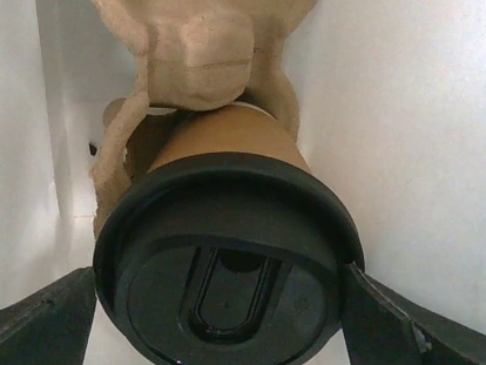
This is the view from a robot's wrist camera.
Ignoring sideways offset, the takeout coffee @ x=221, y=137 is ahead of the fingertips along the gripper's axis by 1.5 inches.
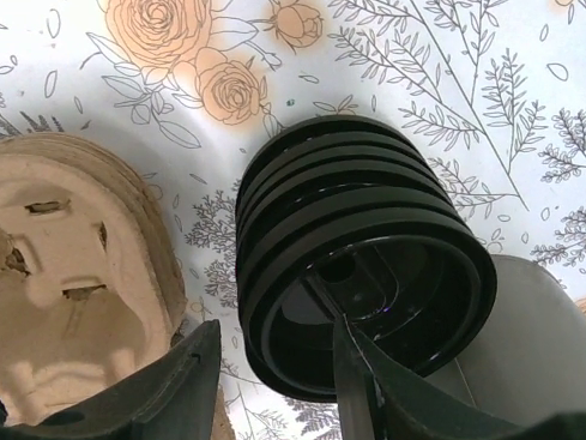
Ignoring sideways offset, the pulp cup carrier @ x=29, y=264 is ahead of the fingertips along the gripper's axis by 2.3 inches.
